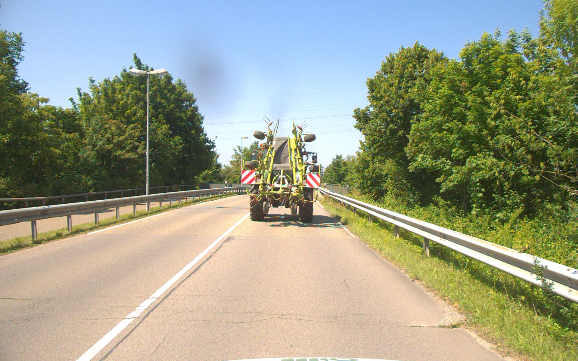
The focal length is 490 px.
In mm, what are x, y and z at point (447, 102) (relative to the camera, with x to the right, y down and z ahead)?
(5755, -2666, 18157)

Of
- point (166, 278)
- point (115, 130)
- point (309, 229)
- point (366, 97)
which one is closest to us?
point (166, 278)

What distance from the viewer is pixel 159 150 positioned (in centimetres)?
4114

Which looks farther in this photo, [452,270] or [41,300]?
[452,270]

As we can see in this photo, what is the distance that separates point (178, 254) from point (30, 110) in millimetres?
20600

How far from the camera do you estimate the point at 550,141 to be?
14.7 metres

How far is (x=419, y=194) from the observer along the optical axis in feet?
87.2

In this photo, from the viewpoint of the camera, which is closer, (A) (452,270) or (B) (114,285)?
(B) (114,285)

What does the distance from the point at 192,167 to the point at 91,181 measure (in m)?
21.2

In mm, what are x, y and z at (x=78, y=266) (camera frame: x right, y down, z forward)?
(-3678, 1458, 8318)

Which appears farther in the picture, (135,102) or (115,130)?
(135,102)

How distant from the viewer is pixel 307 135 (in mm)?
16079

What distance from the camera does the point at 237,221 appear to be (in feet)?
57.1

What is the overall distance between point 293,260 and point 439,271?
2.83 meters

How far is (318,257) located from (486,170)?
30.1 ft

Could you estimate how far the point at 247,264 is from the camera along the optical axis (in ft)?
28.7

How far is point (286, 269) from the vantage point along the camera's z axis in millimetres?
8343

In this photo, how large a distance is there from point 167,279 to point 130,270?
1116 millimetres

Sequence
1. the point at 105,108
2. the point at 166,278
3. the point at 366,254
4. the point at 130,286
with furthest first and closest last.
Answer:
the point at 105,108 > the point at 366,254 > the point at 166,278 > the point at 130,286

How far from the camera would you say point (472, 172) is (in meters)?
18.2

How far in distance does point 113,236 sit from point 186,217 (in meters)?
6.29

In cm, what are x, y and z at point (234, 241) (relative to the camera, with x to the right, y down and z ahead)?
(-144, 150, 1196)

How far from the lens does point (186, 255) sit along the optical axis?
380 inches
